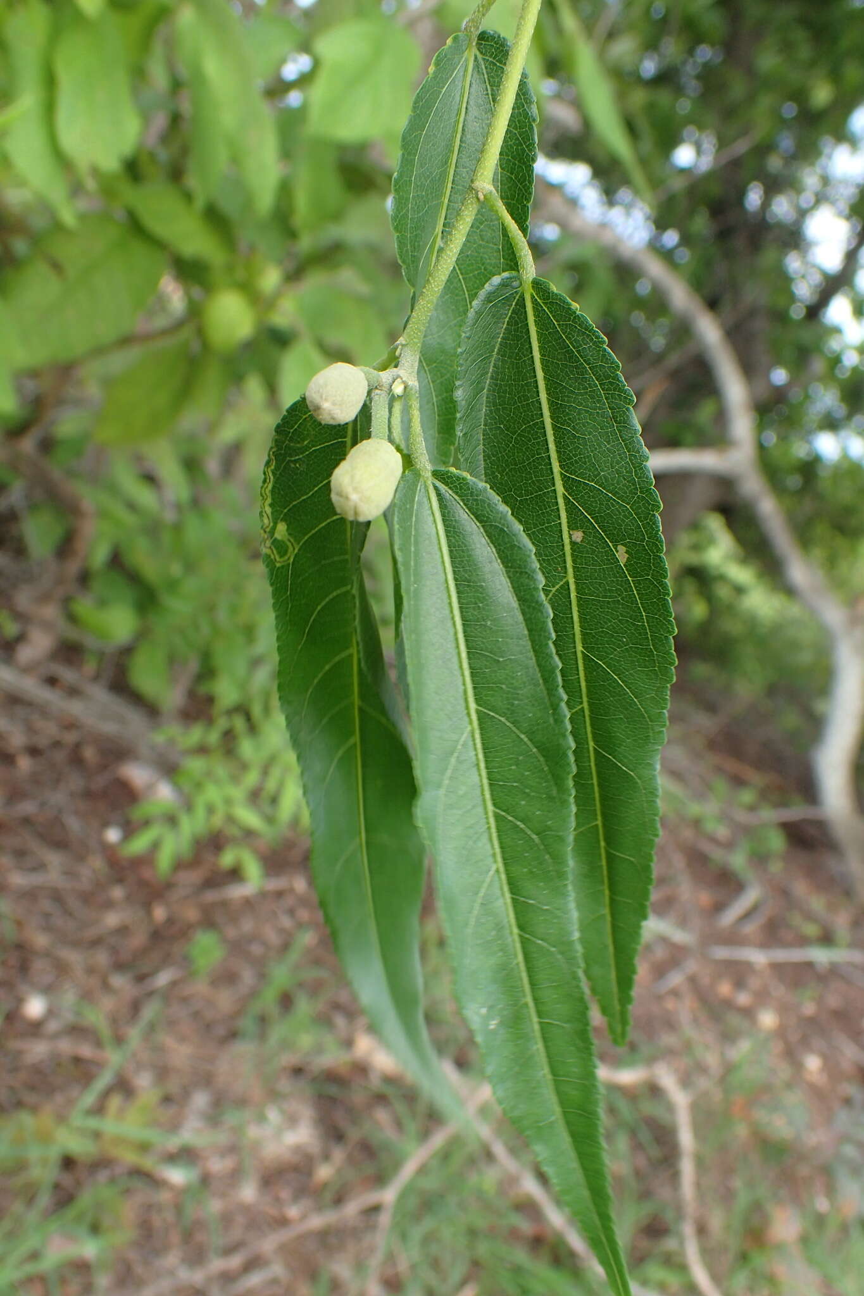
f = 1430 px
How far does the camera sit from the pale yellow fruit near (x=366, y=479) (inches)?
6.9 in.
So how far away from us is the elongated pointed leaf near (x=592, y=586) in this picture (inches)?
7.9 in.
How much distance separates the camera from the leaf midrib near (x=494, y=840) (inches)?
7.4 in.
